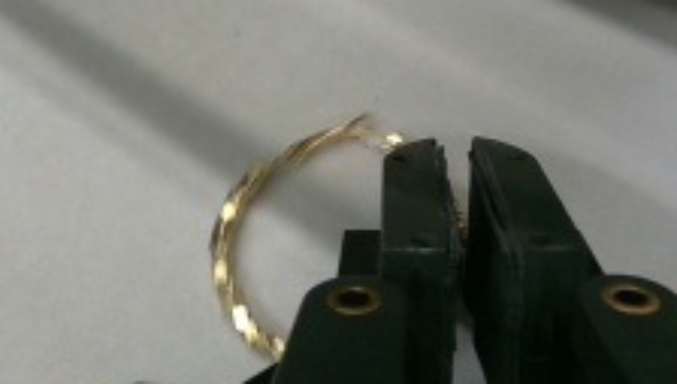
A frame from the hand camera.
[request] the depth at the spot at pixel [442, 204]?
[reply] 83 mm
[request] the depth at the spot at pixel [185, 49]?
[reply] 141 mm
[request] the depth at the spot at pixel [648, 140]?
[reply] 112 mm
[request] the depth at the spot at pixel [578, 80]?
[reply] 120 mm
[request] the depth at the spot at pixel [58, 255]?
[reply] 126 mm
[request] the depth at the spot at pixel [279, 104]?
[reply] 131 mm
